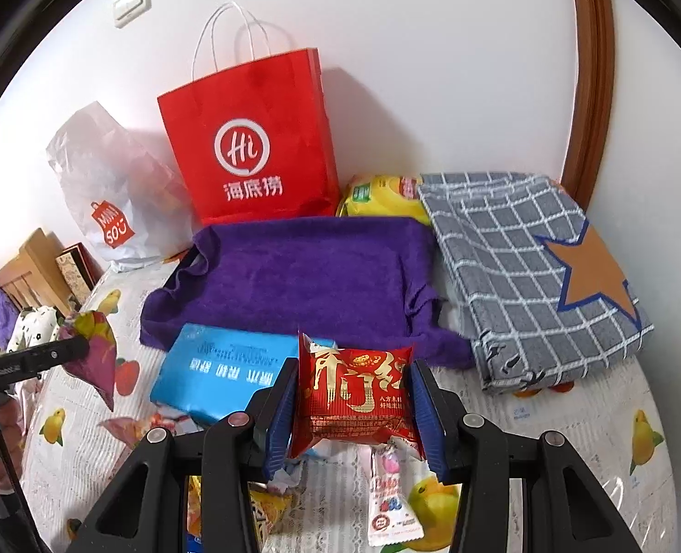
how about the red snack packet at x=350, y=399, is it farther than 20cm from the camera
Yes or no?
No.

Estimate depth: the blue tissue pack at x=222, y=371. I need it in centimetres. Reply in plain English.
19.6cm from the camera.

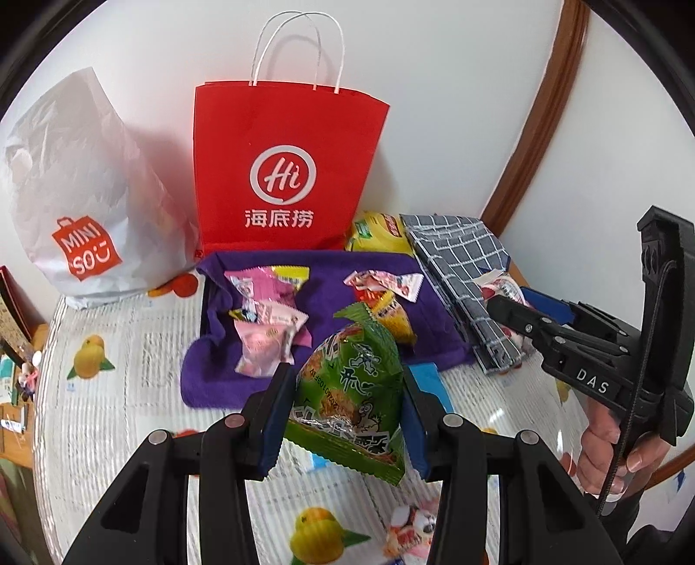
how about the purple cloth at x=217, y=383, is it farther than 49cm from the camera
Yes or no?
No.

Estimate depth: pixel x=511, y=314. I need it in centimetres. Reply in plain English.
15.1cm from the camera.

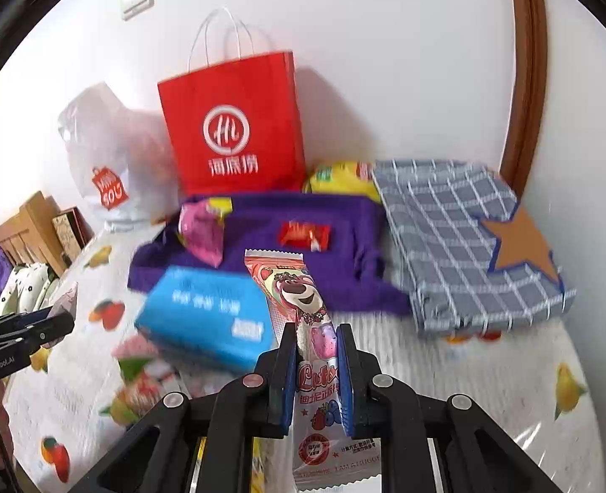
how about the long bear-print candy stick at x=308, y=315, is it farther than 5cm from the camera
Yes or no?
Yes.

Estimate depth: pixel x=375, y=448. I need it in centimetres. Reply in plain English.
7.3cm from the camera.

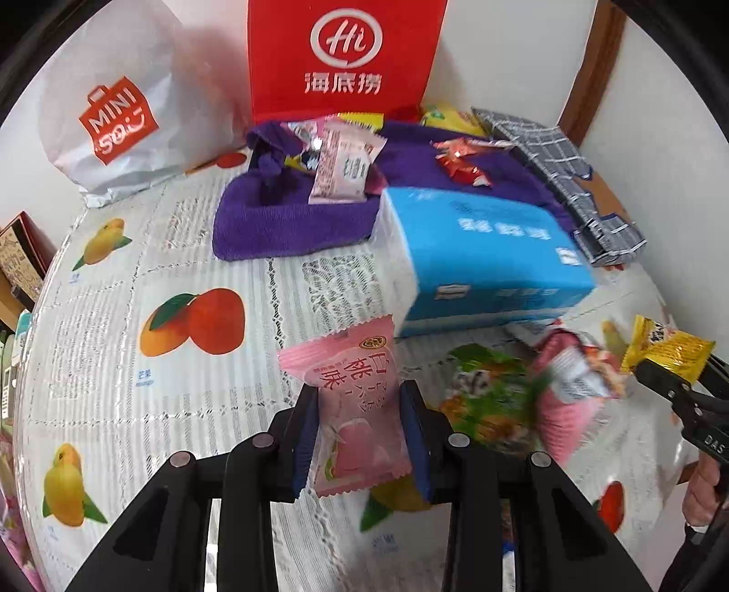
how about the pink peach-flavour snack packet at x=355, y=400, is it farther than 20cm from the camera
Yes or no?
No.

Estimate depth: pixel x=199, y=183. I need it in centimetres. Reply in plain English.
25.1cm from the camera.

